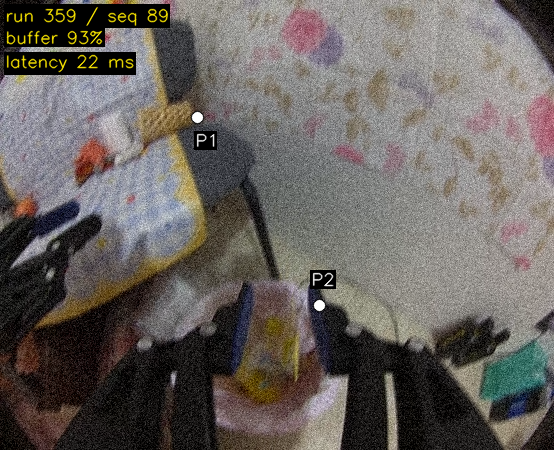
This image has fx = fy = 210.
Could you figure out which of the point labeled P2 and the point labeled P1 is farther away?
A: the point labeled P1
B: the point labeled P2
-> A: the point labeled P1
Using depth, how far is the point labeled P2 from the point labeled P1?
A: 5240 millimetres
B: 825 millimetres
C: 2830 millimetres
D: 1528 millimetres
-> B: 825 millimetres
